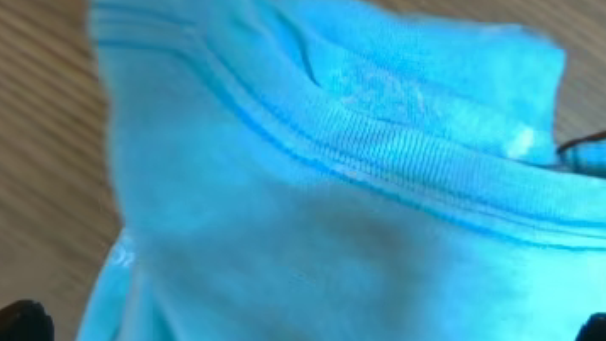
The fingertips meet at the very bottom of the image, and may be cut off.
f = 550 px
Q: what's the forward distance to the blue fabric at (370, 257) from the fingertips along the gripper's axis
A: Approximately 7.7 cm
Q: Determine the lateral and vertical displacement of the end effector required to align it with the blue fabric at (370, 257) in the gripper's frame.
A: 1.8 cm to the right; 4.4 cm down
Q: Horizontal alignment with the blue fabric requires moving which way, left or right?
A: Right
